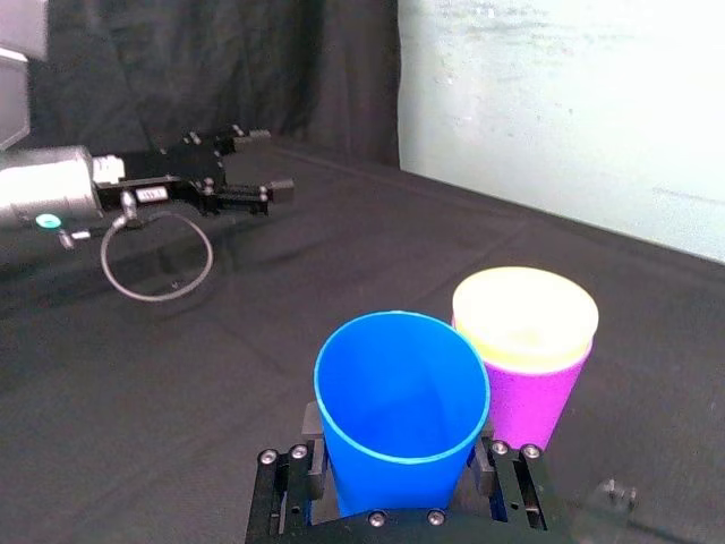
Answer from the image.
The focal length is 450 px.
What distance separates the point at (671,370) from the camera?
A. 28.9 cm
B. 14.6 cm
A
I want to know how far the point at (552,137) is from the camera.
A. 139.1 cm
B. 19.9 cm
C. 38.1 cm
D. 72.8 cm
D
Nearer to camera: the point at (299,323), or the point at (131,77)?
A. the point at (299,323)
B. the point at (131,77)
A
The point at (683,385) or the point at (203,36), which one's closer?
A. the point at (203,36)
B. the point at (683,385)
B
